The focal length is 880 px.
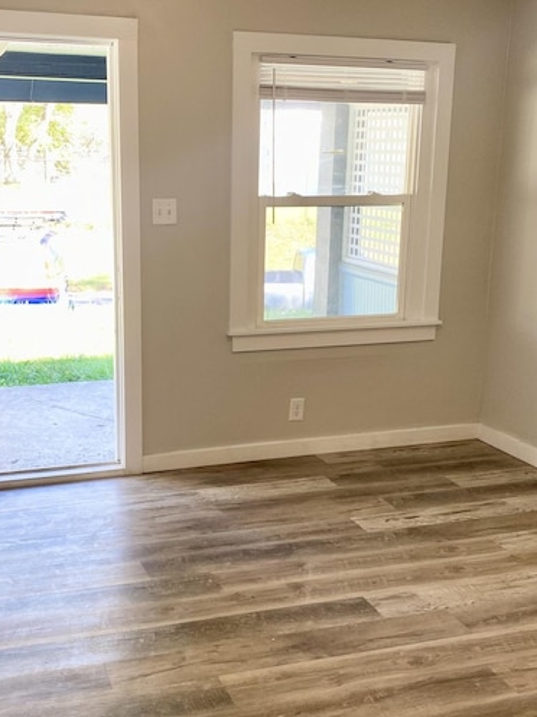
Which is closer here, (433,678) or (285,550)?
(433,678)

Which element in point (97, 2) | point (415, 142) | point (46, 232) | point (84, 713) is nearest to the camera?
point (84, 713)

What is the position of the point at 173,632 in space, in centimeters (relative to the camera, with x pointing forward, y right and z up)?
(286, -31, -91)

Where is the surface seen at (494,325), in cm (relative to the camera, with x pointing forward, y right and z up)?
(491, 125, 18)

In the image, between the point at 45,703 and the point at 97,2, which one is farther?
the point at 97,2

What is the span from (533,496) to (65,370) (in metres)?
4.15

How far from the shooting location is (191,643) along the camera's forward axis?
2795 mm

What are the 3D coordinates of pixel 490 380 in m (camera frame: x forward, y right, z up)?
(4.98, 1.25, -0.13)

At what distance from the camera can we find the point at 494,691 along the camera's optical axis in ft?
8.52

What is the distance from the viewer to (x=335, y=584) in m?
3.24

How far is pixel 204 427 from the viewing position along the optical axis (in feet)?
14.6

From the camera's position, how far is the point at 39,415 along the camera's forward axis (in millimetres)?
5627

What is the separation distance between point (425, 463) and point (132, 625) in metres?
2.18

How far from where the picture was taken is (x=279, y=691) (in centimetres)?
256

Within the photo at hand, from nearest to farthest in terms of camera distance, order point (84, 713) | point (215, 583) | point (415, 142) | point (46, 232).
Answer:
point (84, 713), point (215, 583), point (415, 142), point (46, 232)

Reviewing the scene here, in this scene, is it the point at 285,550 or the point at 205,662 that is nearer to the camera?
the point at 205,662

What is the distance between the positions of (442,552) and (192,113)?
2289 millimetres

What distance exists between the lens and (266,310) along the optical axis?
455 centimetres

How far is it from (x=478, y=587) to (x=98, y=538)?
152 cm

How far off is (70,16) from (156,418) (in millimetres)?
1874

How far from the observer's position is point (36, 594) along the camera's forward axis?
3.09m

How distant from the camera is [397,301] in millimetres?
4803

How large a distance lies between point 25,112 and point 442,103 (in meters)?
4.51
